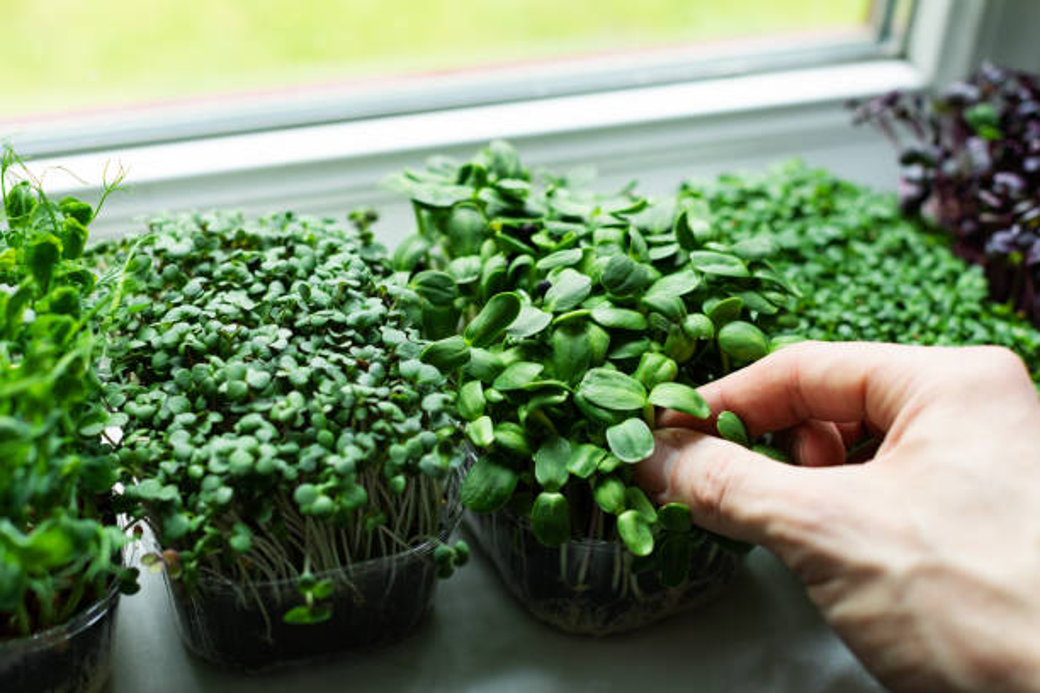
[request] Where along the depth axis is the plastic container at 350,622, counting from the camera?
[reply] Close to 19.1 in.
